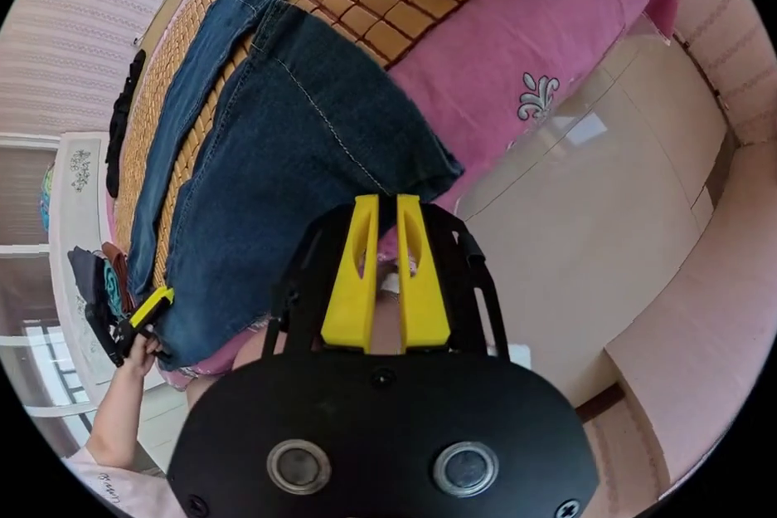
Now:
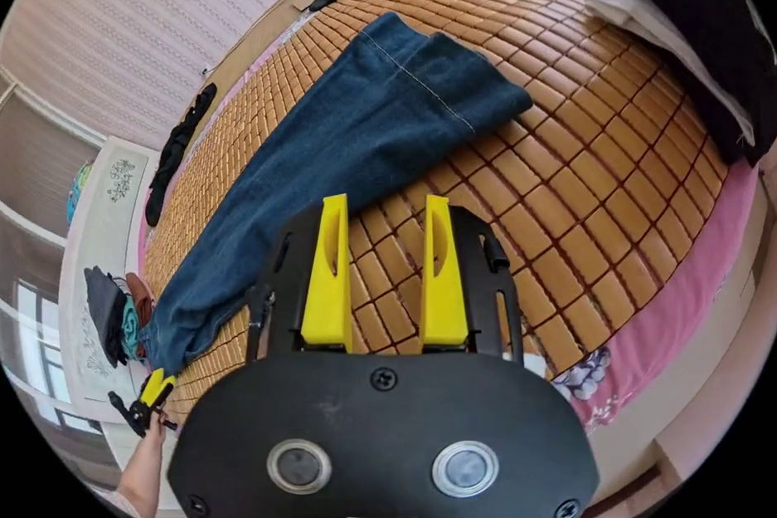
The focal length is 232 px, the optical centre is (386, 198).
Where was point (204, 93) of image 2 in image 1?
[135, 61]
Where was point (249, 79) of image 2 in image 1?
[166, 36]
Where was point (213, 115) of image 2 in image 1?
[144, 77]
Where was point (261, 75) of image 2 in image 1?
[174, 30]
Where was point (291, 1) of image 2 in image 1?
out of view
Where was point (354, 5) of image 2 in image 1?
out of view
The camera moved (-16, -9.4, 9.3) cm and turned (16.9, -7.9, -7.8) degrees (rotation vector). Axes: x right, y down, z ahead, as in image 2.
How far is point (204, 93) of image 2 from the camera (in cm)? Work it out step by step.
Same point in image 1: (135, 61)
Lens distortion: too large to triangulate
Depth: about 76.7 cm
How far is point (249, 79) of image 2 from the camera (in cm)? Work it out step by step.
Same point in image 1: (166, 36)
Lens distortion: too large to triangulate
Depth: about 56.5 cm
